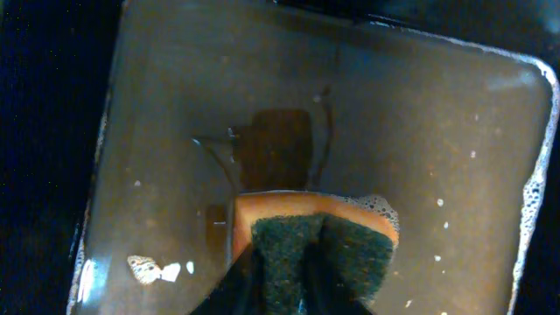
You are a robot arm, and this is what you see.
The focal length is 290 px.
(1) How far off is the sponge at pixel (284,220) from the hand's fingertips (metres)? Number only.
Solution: 0.019
